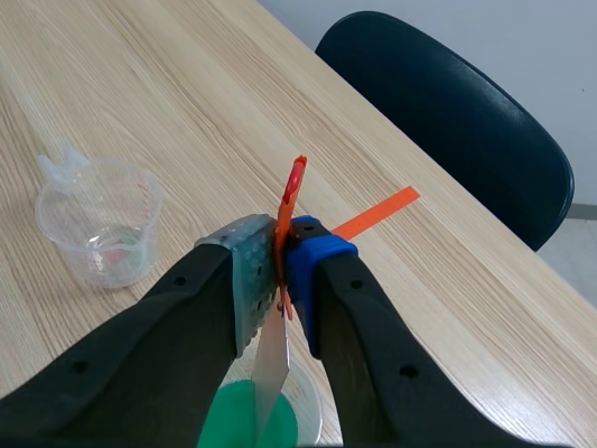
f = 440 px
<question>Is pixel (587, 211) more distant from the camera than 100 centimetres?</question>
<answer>Yes.</answer>
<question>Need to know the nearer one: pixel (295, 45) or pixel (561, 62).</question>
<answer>Pixel (295, 45) is closer.</answer>
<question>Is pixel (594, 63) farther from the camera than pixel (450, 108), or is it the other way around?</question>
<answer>Pixel (594, 63), it's more distant.</answer>
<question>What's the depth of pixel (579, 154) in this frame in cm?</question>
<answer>The depth is 125.6 centimetres.</answer>
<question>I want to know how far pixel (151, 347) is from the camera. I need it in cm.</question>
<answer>I'd say 7.2 centimetres.</answer>
